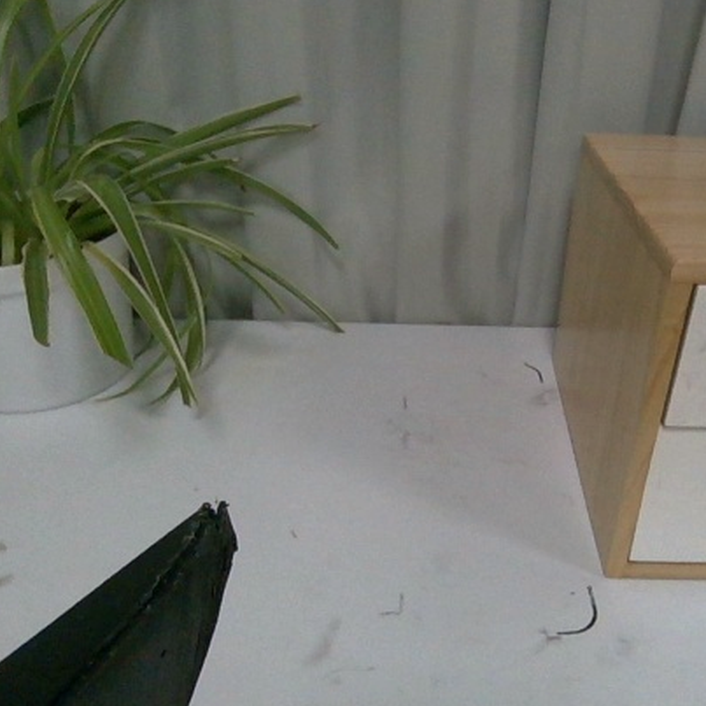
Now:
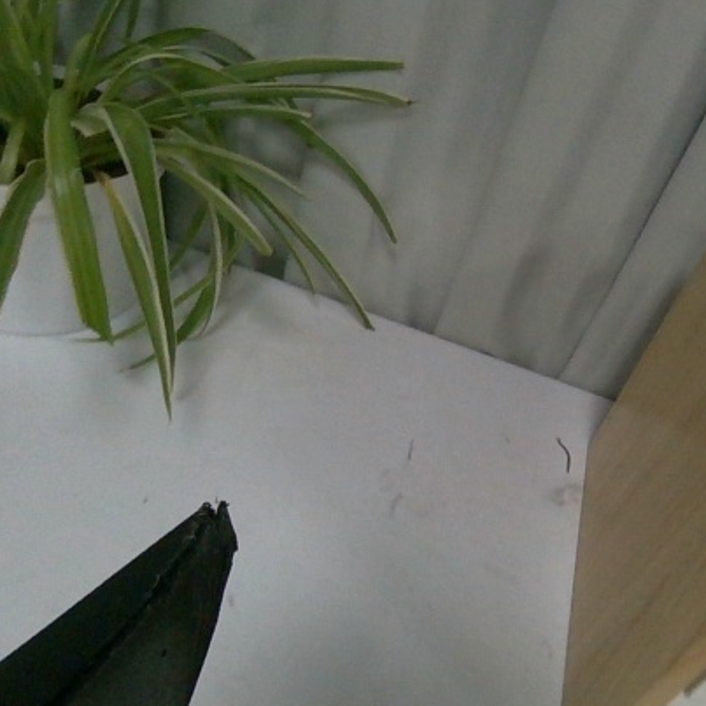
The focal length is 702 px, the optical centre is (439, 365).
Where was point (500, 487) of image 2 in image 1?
[489, 406]
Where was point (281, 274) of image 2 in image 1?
[250, 314]
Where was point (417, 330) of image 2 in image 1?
[381, 323]
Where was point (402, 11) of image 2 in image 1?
[285, 55]
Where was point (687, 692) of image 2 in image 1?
[663, 425]
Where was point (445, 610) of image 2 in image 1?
[474, 496]
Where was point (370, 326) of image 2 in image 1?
[340, 330]
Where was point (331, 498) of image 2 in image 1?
[351, 449]
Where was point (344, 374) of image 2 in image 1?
[330, 367]
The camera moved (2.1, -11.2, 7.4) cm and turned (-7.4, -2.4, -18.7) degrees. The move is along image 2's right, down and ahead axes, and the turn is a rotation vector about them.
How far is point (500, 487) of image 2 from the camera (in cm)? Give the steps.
Same point in image 1: (489, 406)
Lens distortion: small
Without the rotation = (489, 406) rotated by (7.4, 2.4, 18.7) degrees = (517, 335)
Parallax in y = 335 − 487 = -152 px
Pixels from centre = 335 − 365 = -30 px
Depth = (focal length × move down − pixels from centre × move ahead) / parallax = (702 × (-11.2) − (-30) × 7.4) / (-152) = (-7862.4 − (-222)) / (-152) = -7640.4 / (-152) = 50.3 cm
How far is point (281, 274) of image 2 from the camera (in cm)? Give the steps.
Same point in image 1: (250, 314)
Lens distortion: small
Without the rotation = (250, 314) rotated by (7.4, 2.4, 18.7) degrees = (318, 170)
Parallax in y = 170 − 274 = -104 px
Pixels from centre = 170 − 365 = -195 px
Depth = (focal length × move down − pixels from centre × move ahead) / parallax = (702 × (-11.2) − (-195) × 7.4) / (-104) = (-7862.4 − (-1443)) / (-104) = -6419.4 / (-104) = 61.7 cm
